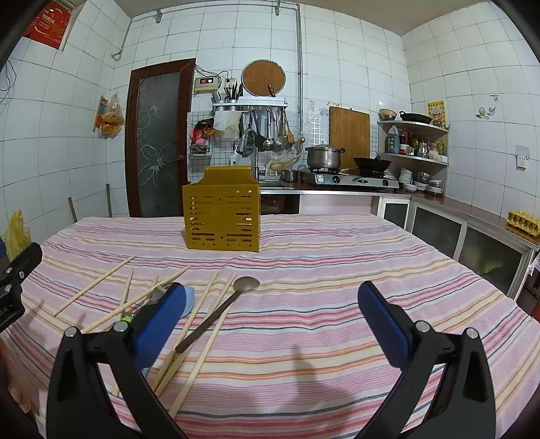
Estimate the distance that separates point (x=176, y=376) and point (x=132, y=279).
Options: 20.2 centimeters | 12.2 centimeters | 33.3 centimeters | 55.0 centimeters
20.2 centimeters
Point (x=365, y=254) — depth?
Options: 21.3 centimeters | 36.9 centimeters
36.9 centimeters
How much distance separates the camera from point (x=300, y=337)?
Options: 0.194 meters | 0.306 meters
0.194 meters
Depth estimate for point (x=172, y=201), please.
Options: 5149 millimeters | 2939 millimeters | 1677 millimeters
1677 millimeters
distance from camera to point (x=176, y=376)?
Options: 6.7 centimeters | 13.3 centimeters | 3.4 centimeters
13.3 centimeters
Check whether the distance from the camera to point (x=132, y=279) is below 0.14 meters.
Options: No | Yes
No
